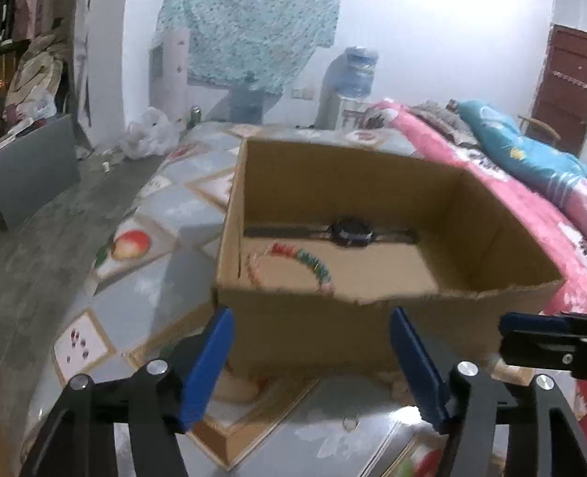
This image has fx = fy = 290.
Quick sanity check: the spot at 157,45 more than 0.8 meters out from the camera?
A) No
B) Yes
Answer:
B) Yes
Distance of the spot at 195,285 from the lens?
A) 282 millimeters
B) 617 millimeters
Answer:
A) 282 millimeters
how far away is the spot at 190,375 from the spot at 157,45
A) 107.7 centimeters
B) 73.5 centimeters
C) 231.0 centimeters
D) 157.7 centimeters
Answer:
C) 231.0 centimeters
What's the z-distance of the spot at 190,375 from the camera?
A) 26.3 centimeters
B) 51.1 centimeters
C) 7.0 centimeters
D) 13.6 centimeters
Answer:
C) 7.0 centimeters
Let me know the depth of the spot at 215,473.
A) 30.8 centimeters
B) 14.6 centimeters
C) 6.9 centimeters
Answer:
B) 14.6 centimeters
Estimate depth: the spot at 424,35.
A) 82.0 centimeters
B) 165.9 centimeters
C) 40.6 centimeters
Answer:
B) 165.9 centimeters
